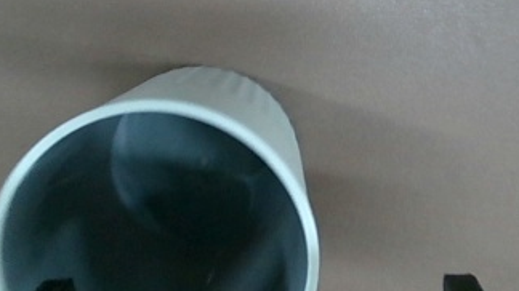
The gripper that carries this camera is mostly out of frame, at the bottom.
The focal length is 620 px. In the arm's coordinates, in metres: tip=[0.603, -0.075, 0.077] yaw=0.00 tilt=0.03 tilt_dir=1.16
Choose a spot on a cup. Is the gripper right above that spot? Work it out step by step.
Cup: at (164, 200)
Going straight down, the gripper lands at: (269, 204)
Offset right in the picture ≈ -0.041 m
Offset up in the picture ≈ 0.000 m
Picture right, in the arm's axes = (cos(yaw), sin(yaw)) = (cos(0.00), sin(0.00)) = (1.000, 0.000)
Picture up, in the arm's axes = (-sin(yaw), cos(yaw)) = (0.000, 1.000)
Move = offset right × picture right + offset up × picture up = -0.041 × (1.000, 0.000) + 0.000 × (0.000, 1.000) = (-0.041, 0.000) m
Target = tip + move = (0.603, -0.075) + (-0.041, 0.000) = (0.562, -0.075) m
Distance to move = √((-0.041)² + 0.000²) = 0.041 m
Lined up (within 0.02 m)? 0.041 ≥ 0.02, so no
